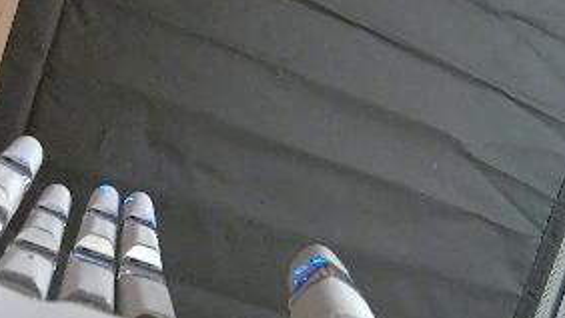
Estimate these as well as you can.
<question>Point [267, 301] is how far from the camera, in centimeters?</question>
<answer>around 61.8 cm</answer>
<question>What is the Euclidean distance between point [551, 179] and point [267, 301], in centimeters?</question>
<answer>around 46.3 cm</answer>
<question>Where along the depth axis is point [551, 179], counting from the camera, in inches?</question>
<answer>around 31.5 in</answer>
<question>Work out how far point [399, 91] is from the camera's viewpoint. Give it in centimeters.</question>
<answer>around 69.3 cm</answer>
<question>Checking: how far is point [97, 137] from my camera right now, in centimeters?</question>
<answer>around 52.2 cm</answer>
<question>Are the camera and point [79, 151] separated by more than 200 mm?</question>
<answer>yes</answer>
